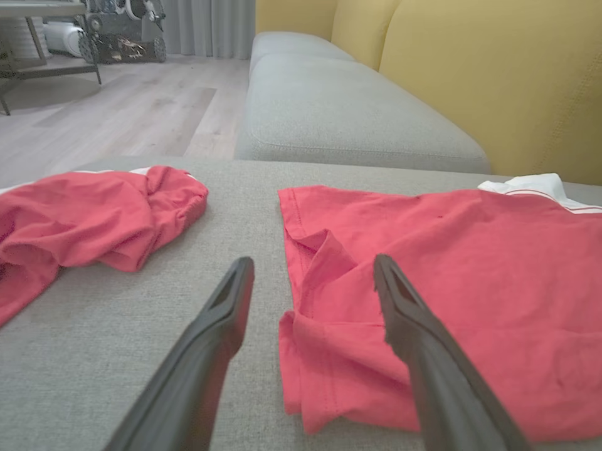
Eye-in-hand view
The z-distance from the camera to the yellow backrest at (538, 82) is 60.4 centimetres.
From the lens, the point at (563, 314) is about 22.3 centimetres away.
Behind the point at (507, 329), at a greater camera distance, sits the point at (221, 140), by 125.6 centimetres.
